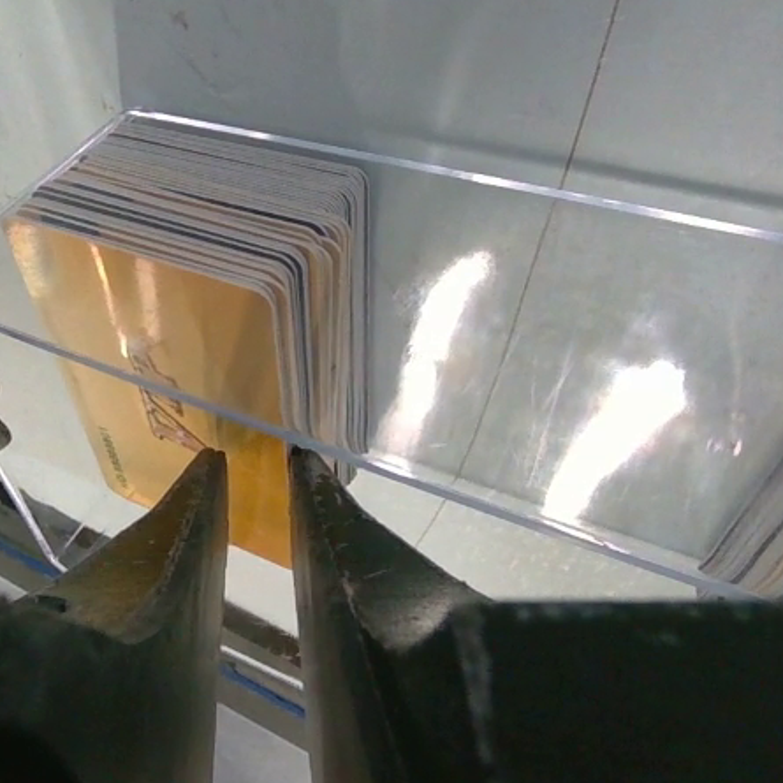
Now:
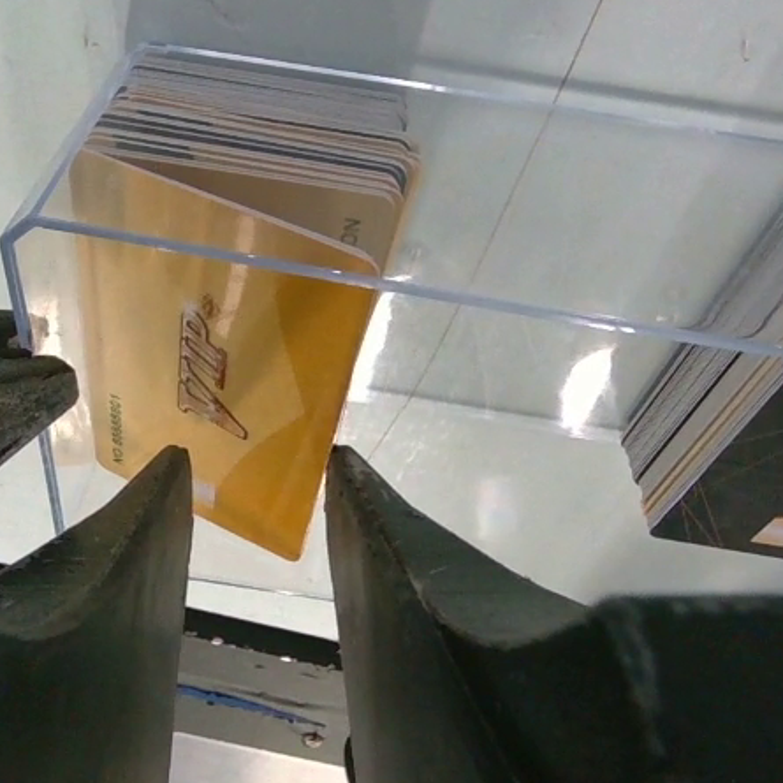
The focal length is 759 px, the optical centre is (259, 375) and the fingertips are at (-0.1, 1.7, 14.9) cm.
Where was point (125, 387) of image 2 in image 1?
[108, 419]
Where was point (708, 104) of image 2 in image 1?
[755, 196]
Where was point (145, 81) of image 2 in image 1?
[106, 150]
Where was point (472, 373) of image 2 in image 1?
[519, 466]
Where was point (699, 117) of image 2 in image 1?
[739, 209]
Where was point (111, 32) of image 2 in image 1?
[110, 98]
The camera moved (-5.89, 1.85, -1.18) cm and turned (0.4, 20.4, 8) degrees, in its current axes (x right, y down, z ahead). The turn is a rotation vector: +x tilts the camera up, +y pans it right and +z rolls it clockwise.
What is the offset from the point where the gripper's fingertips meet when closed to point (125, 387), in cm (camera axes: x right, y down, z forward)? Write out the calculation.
Same point in image 1: (108, 419)
Lens distortion: small
With the camera's turn undone = (108, 419) rotated by (-0.4, -20.4, -8) degrees = (-198, 476)
Shift in x = -198 - 125 = -323 px
Pixels from centre = -198 - 259 = -457 px
Depth = (focal length * move right - pixels from centre * move ahead) / shift = (759 * (-5.89) - (-457) * (-1.18)) / (-323) = (-4470.51 - 539.26) / (-323) = -5009.77 / (-323) = 15.5 cm
Right of the camera = (x - centre x) * depth / focal length = (125 - 259) * 15.5 / 759 = -2.7 cm
Down from the camera = (y - centre y) * depth / focal length = (387 - 375) * 15.5 / 759 = 0.2 cm
From the fingertips = (right, down, depth) - fingertips = (-2.7, 0.2, 15.5) - (-0.1, 1.7, 14.9) = (-2.6, -1.5, 0.6) cm
Would closing now pinch that exact spot? maybe
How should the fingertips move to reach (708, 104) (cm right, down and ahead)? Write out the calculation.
Same point in image 1: (755, 196)
Lens distortion: small
With the camera's turn undone = (755, 196) rotated by (-0.4, -20.4, -8) degrees = (407, 185)
Shift in x = 407 - 708 = -301 px
Pixels from centre = 407 - 259 = 148 px
Depth = (focal length * move right - pixels from centre * move ahead) / shift = (759 * (-5.89) - 148 * (-1.18)) / (-301) = (-4470.51 - (-174.64)) / (-301) = -4295.87 / (-301) = 14.3 cm
Right of the camera ~ 8.6 cm
Down from the camera ~ -5.2 cm
From the fingertips = (right, down, depth) - fingertips = (8.6, -5.2, 14.3) - (-0.1, 1.7, 14.9) = (8.7, -6.9, -0.6) cm
Would closing now pinch that exact spot? no
